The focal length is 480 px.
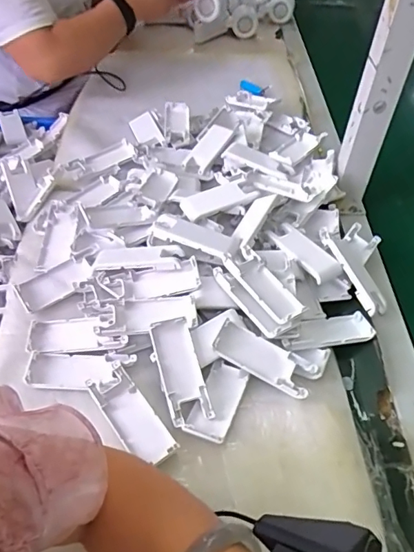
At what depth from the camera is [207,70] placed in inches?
41.79

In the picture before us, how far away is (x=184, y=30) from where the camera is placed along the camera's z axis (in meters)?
1.086

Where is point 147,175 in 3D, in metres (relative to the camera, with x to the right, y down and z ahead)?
(-0.083, -0.139, 0.673)

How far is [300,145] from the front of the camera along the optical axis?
724 millimetres

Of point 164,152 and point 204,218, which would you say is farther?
point 164,152

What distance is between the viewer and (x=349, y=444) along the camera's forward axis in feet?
1.471

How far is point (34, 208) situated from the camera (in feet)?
2.111

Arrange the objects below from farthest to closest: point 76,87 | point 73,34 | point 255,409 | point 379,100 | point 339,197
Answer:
point 76,87, point 73,34, point 339,197, point 379,100, point 255,409

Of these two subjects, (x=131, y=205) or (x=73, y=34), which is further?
(x=73, y=34)

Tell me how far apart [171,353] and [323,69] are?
3.795ft

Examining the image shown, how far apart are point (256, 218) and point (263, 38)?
677 mm

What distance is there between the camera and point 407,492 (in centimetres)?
43.0

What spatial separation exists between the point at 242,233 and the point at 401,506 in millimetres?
331

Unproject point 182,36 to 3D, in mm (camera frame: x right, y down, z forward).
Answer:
(-53, -526, 1076)

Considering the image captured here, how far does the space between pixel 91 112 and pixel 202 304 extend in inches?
18.89

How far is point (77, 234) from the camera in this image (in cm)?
58.5

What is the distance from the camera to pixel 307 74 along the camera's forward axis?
100.7cm

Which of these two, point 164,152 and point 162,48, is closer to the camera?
point 164,152

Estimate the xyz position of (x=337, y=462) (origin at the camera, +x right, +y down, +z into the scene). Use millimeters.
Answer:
(118, 169, 437)

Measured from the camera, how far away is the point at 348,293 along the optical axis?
1.843ft

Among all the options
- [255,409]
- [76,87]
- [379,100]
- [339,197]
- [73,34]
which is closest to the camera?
[255,409]

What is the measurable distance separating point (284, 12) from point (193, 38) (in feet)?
0.809

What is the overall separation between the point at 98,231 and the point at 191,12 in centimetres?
68.8
